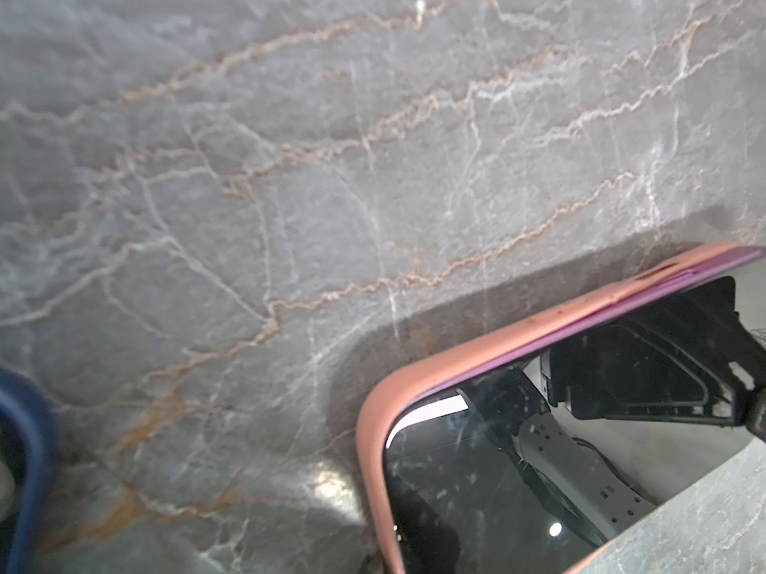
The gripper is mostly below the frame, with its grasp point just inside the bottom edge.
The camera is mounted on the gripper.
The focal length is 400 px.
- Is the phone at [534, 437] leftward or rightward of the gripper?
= right
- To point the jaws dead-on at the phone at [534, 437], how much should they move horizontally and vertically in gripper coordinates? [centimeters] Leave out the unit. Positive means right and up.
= 3.1, 2.2
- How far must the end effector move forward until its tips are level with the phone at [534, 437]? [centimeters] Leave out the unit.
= 1.9
